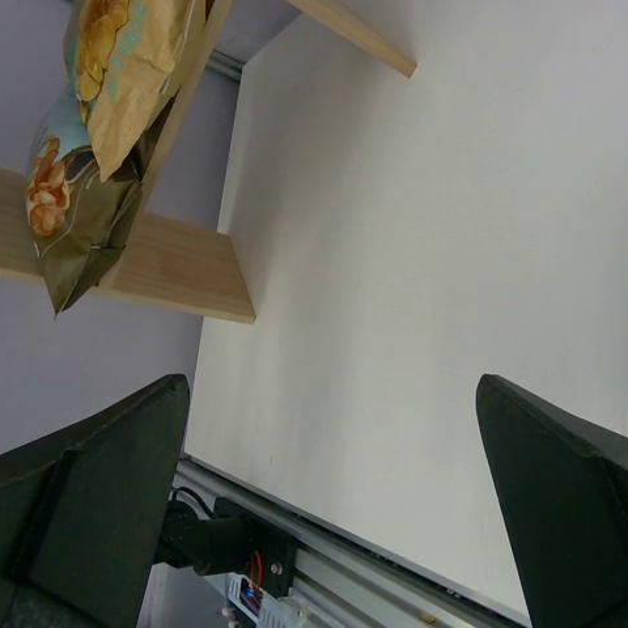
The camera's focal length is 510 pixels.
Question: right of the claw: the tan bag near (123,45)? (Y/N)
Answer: N

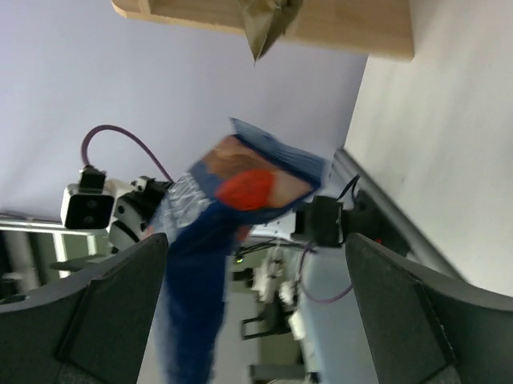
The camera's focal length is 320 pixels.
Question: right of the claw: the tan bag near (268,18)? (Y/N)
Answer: Y

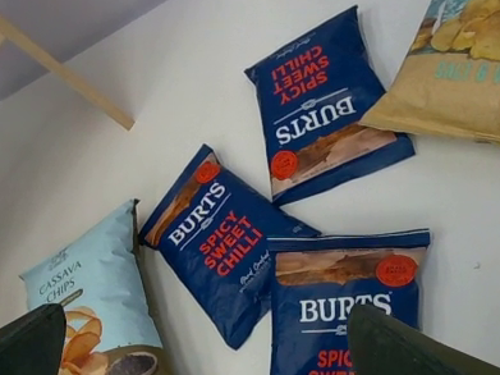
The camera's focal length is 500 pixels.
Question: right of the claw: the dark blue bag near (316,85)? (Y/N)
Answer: Y

